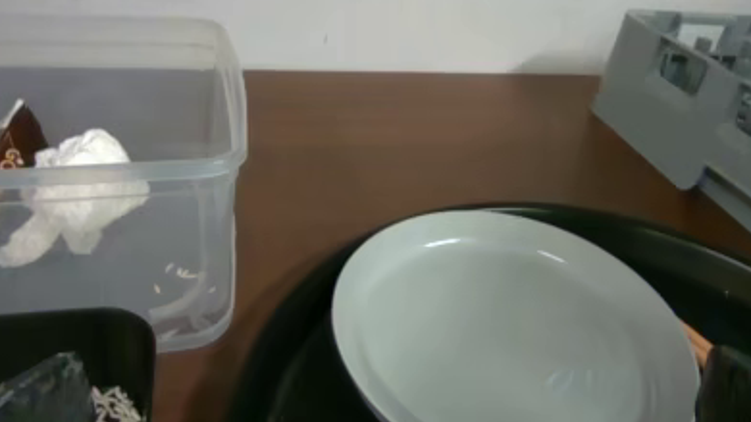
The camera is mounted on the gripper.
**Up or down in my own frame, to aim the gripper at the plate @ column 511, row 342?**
down

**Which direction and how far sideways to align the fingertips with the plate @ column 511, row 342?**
right by 0.061 m

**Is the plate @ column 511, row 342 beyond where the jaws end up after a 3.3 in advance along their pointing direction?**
yes

